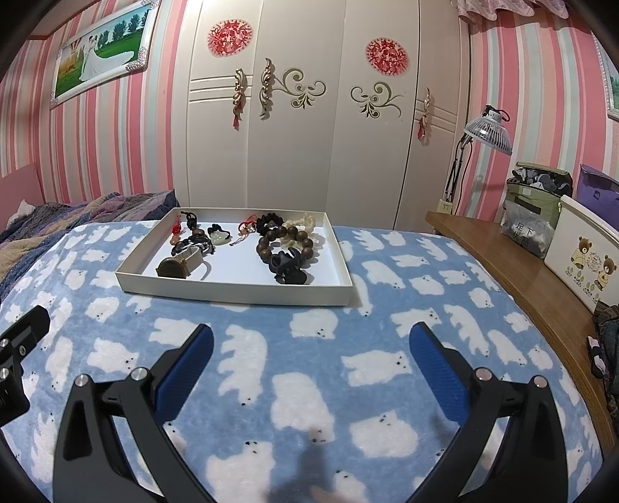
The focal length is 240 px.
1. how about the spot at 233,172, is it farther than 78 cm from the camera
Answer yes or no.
Yes.
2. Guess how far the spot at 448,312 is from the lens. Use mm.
303 mm.
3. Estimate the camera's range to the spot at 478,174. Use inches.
41.2 in.
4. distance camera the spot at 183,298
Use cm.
28.2 cm.
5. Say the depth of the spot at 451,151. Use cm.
111.4 cm.
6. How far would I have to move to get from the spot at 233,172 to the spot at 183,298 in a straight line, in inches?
36.7 in.
